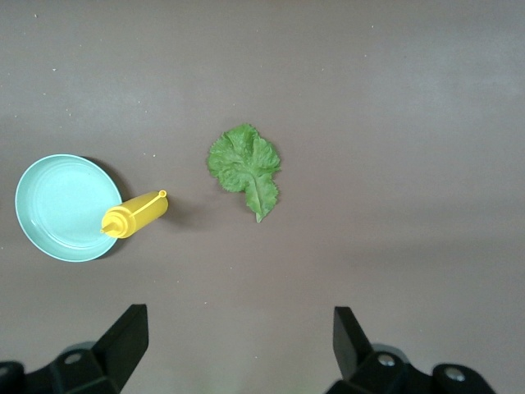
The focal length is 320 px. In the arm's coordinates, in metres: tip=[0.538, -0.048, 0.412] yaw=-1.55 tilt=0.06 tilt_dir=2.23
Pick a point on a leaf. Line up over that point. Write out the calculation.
Leaf: at (245, 167)
Going straight down, the gripper lands at: (267, 197)
Offset right in the image ≈ -0.037 m
Offset up in the image ≈ 0.053 m
Image right, in the arm's axes = (cos(yaw), sin(yaw)) = (cos(-1.55), sin(-1.55)) = (0.021, -1.000)
Image up, in the arm's axes = (-sin(yaw), cos(yaw)) = (1.000, 0.021)
Move = offset right × image right + offset up × image up = -0.037 × (0.021, -1.000) + 0.053 × (1.000, 0.021) = (0.052, 0.038) m
New position = tip + move = (0.538, -0.048) + (0.052, 0.038) = (0.590, -0.010) m
Distance to move = √(0.052² + 0.038²) = 0.064 m
Lined up before moving (within 0.02 m)? 0.064 ≥ 0.02, so no
